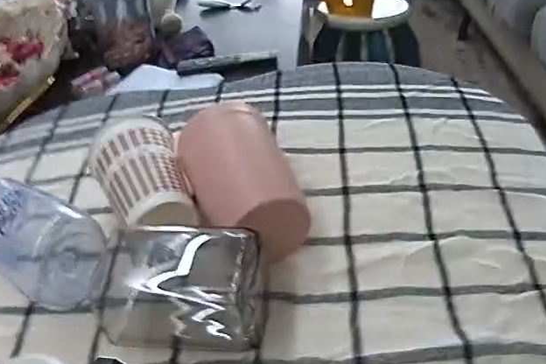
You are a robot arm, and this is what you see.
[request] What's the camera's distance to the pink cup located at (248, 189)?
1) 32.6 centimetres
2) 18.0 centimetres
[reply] 1
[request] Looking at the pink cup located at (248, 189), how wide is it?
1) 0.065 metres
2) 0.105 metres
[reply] 1
